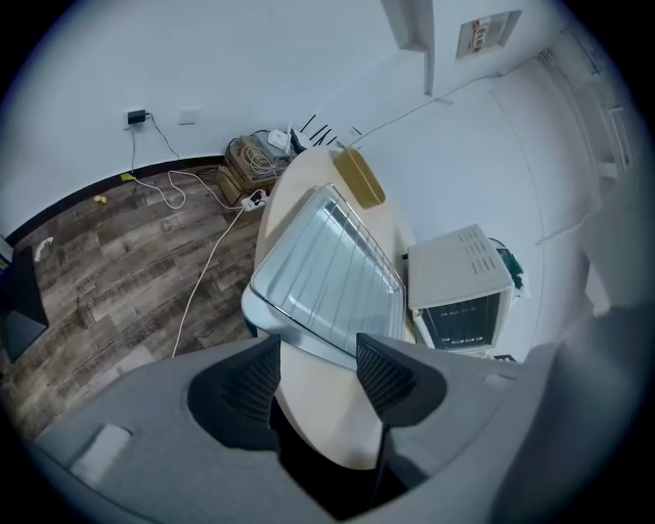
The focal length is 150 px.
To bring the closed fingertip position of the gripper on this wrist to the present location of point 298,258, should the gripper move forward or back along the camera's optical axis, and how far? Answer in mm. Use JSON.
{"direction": "forward", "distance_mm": 66}

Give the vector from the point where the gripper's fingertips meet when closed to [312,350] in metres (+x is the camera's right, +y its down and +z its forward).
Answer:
(-0.020, 0.041, 0.035)

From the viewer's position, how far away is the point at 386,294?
319mm

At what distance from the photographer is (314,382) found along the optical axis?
5.72 inches

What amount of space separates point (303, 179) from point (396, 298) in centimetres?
32.2

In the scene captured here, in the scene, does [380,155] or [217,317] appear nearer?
[217,317]

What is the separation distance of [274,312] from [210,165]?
1188 millimetres

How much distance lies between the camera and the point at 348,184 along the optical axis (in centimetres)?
35.1

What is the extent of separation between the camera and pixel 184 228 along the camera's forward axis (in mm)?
642

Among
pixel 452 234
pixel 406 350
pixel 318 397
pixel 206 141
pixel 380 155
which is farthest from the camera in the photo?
pixel 380 155

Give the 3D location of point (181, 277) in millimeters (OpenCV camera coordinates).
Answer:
(-679, 92, 585)

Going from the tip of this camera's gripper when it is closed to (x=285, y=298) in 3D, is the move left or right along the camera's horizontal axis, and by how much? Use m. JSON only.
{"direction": "left", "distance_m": 0.047}

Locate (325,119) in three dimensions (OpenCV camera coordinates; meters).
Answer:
(0.013, -1.073, 0.957)

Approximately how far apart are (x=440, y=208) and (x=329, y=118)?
4.402ft

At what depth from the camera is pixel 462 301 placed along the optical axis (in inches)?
10.93

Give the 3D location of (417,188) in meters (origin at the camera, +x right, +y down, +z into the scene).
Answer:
(0.940, -0.710, 1.364)

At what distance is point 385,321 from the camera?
28.4 centimetres

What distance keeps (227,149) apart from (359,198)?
956mm

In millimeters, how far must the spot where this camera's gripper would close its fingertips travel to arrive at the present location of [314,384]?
94

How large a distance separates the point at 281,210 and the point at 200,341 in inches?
31.16

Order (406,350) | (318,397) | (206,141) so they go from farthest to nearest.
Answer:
(206,141), (318,397), (406,350)

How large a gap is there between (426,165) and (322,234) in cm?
165.6

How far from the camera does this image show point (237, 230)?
0.860m

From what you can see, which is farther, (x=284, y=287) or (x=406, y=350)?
(x=284, y=287)

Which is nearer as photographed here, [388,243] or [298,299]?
[298,299]

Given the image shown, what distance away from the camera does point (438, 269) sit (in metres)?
0.367

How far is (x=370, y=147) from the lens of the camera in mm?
1343
